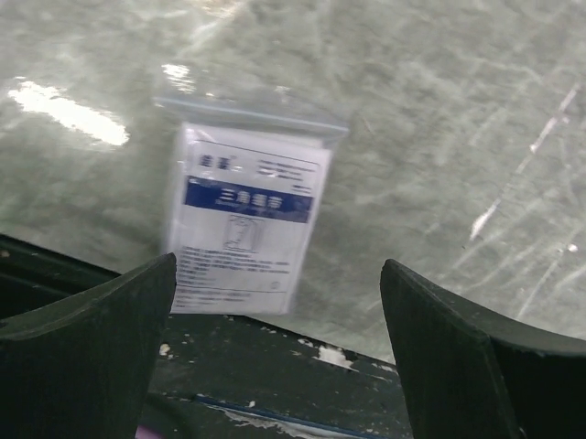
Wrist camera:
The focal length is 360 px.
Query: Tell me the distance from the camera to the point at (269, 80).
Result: About 16.9cm.
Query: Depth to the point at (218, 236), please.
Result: Estimated at 16.7cm.
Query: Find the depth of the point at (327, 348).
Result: The camera is 23.6cm from the point at (327, 348).
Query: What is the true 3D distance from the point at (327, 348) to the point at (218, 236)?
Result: I'd say 11.8cm.
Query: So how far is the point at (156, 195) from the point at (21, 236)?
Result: Approximately 6.6cm.
